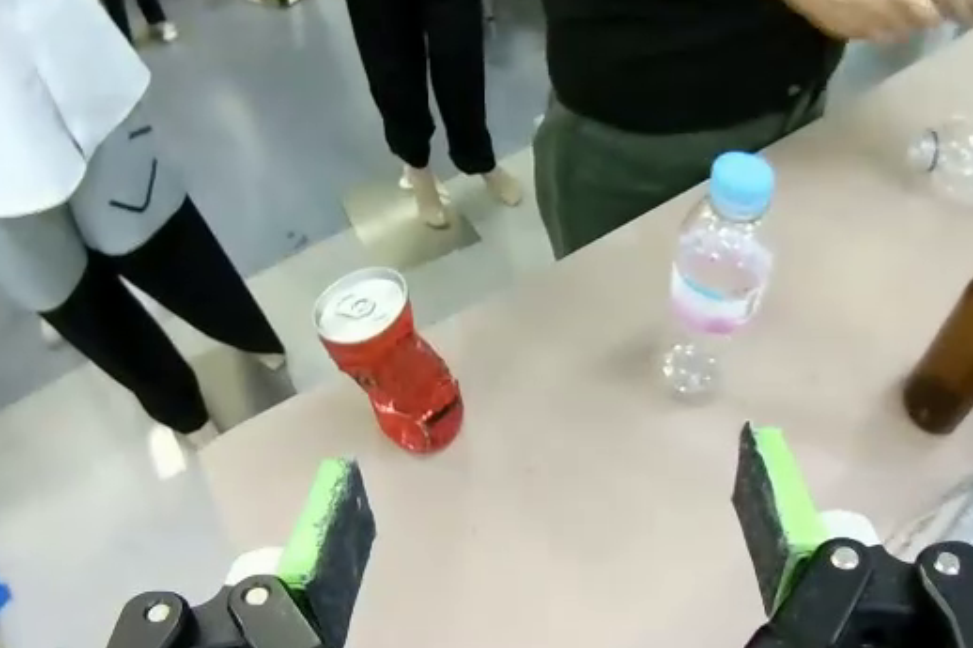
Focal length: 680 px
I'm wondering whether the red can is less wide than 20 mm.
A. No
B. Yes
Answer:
A.
